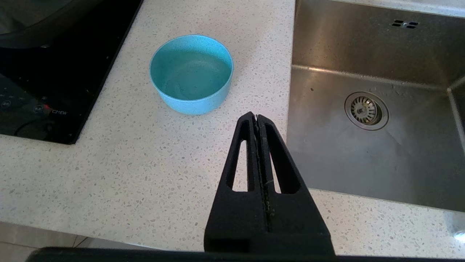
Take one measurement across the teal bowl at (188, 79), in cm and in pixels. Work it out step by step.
Physical span ≈ 12.1 cm
Opposite edges: (183, 113), (197, 35)
Span in pixels = √((197 - 183)² + (113 - 35)²) = 79 px
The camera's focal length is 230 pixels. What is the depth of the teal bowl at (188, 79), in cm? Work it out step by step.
Distance = focal length · physical span / span in pixels = 230 · 12.1 / 79 = 35.2 cm
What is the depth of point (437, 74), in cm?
53.3
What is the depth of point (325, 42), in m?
0.516
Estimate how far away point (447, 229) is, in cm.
29.5
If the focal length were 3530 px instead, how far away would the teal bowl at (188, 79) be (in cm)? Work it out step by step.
Distance = focal length · physical span / span in pixels = 3530 · 12.1 / 79 = 540.7 cm
